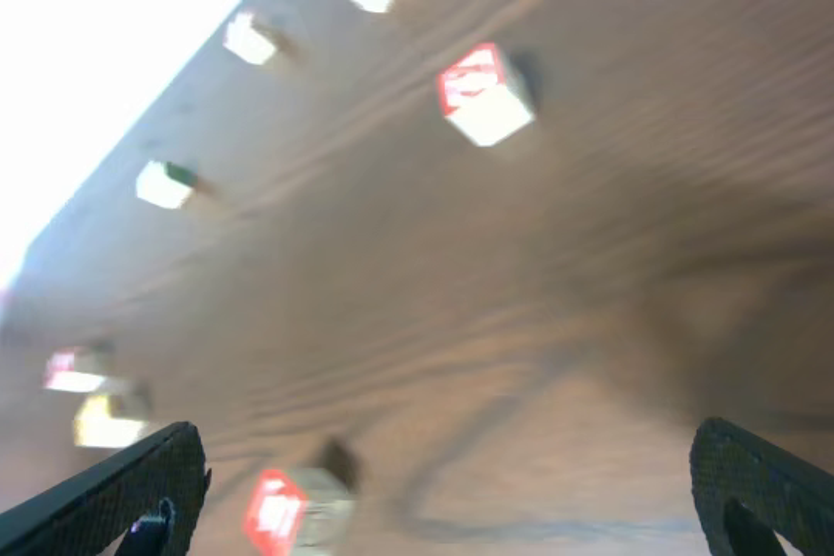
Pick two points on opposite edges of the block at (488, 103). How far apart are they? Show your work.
Actual span ≈ 4.1 cm
Endpoints: (458, 62), (510, 133)
Apparent span = √((510 - 458)² + (133 - 62)²) = 88 px
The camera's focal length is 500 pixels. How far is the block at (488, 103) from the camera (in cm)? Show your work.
Distance from the camera = focal length · actual span / apparent span = 500 · 4.1 / 88 = 23.3 cm
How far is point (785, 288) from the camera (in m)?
0.156
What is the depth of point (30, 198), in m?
0.876
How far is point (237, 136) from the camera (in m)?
0.447
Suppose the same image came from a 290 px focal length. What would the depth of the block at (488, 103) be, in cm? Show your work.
Distance from the camera = focal length · actual span / apparent span = 290 · 4.1 / 88 = 13.5 cm
